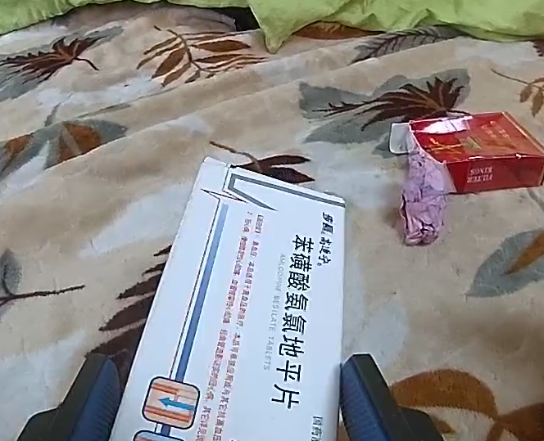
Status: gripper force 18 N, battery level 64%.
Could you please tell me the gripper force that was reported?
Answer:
18 N
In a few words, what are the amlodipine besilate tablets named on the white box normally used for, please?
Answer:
Treating high blood pressure
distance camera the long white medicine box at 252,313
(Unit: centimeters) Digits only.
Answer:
12.9
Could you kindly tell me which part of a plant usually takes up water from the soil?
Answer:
The roots
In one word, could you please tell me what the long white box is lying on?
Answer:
Blanket
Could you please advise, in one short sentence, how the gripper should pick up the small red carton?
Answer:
Grip it gently by its sides so that the thin cardboard isn't crushed.
